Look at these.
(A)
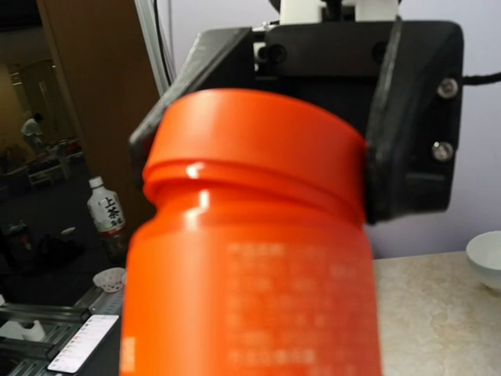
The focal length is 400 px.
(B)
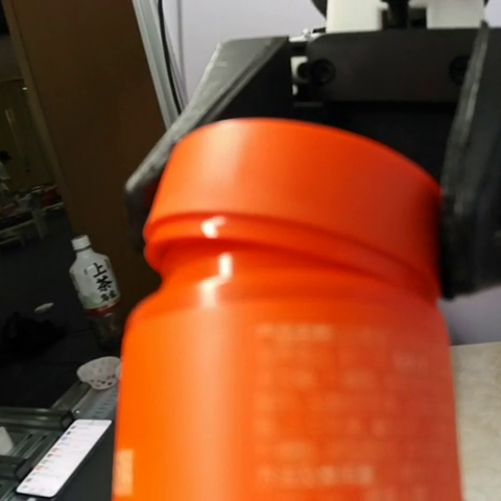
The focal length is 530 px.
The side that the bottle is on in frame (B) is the left.
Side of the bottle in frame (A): left.
